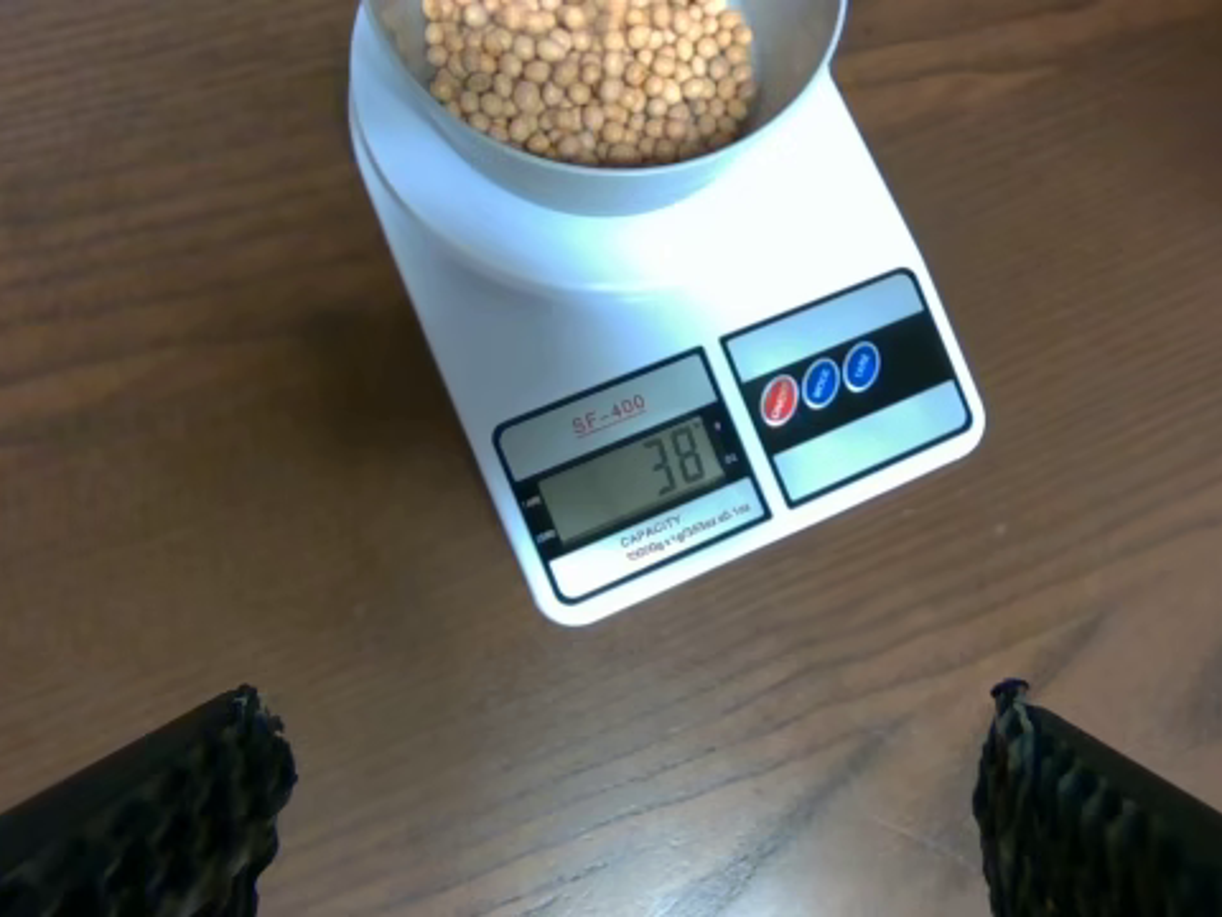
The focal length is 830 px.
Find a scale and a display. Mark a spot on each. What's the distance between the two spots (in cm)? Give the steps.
Scale: at (660, 332), depth ≈ 24.5 cm
Display: at (640, 464), depth ≈ 24.1 cm
Offset across the image ≈ 4.0 cm
Depth offset = 24.5 - 24.1 = 0.4 cm
Straight-line distance = √(offset across the image² + depth offset²) = √(4.0² + 0.4²) = 4.0 cm
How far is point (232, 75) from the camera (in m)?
0.268
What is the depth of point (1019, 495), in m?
0.273
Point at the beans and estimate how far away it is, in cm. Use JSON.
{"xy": [581, 62], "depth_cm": 22.3}
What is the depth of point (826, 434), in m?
0.251
